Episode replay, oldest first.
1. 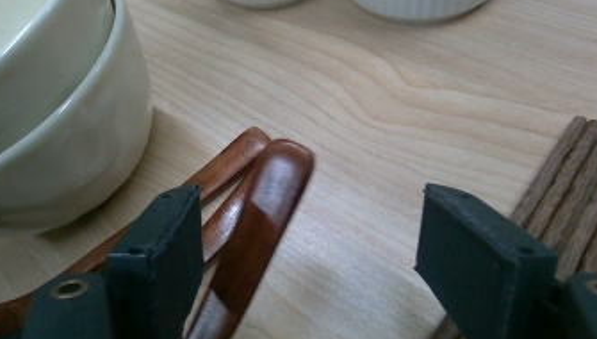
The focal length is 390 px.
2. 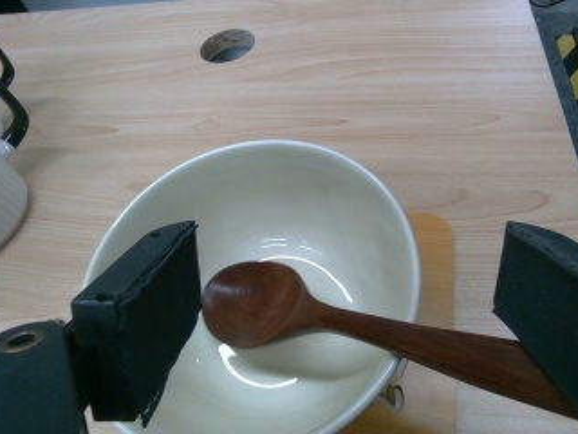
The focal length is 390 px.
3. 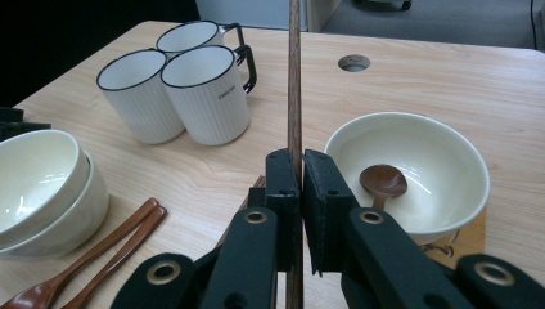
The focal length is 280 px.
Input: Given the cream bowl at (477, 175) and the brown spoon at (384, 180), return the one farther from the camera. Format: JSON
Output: {"estimate": "brown spoon"}
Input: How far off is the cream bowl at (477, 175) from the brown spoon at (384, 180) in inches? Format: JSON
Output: {"estimate_in": 2.8}
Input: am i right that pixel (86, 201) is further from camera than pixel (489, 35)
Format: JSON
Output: {"estimate": false}
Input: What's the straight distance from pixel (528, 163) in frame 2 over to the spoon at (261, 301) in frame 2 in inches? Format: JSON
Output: {"estimate_in": 6.9}
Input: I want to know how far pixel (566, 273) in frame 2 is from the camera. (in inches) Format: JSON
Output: {"estimate_in": 2.7}
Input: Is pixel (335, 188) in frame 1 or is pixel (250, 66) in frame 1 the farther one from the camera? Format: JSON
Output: {"estimate": "pixel (250, 66) in frame 1"}
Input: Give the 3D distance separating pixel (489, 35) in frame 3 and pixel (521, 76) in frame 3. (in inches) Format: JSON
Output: {"estimate_in": 56.5}
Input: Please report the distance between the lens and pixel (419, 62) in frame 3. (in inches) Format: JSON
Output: {"estimate_in": 16.3}
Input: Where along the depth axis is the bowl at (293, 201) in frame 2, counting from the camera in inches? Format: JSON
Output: {"estimate_in": 7.2}
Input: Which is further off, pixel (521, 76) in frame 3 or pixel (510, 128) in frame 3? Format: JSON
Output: {"estimate": "pixel (521, 76) in frame 3"}
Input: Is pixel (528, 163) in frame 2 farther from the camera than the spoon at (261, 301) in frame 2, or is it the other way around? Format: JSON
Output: {"estimate": "pixel (528, 163) in frame 2"}
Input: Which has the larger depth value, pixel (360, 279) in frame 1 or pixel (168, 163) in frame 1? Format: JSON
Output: {"estimate": "pixel (168, 163) in frame 1"}
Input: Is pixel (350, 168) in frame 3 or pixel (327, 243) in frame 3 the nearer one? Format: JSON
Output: {"estimate": "pixel (327, 243) in frame 3"}
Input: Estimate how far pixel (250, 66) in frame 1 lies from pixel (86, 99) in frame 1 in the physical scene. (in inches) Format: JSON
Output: {"estimate_in": 4.0}
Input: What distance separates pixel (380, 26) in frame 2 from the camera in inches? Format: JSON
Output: {"estimate_in": 12.6}
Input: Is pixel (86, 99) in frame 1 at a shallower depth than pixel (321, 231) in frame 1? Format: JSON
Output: {"estimate": true}
